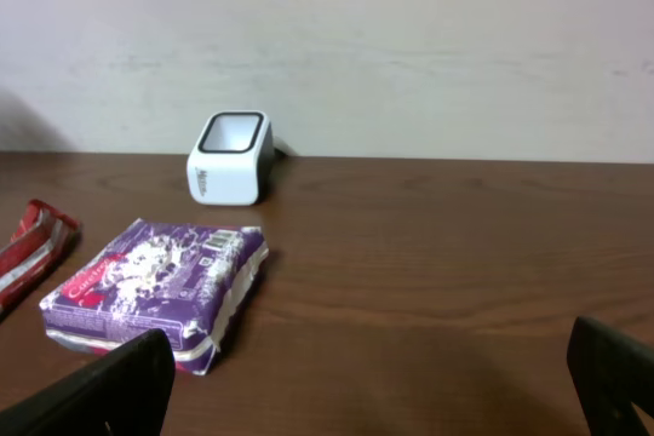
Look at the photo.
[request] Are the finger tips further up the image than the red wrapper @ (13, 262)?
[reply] no
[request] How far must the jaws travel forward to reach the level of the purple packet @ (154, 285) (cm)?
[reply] 15.9 cm
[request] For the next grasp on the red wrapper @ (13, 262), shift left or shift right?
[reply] left
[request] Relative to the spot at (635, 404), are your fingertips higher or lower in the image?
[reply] higher
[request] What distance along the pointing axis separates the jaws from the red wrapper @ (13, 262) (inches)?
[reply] 9.1 in
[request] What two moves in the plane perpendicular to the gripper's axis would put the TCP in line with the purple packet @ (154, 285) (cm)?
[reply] 14.8 cm left, then 8.8 cm down
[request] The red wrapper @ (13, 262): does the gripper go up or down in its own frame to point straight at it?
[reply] down
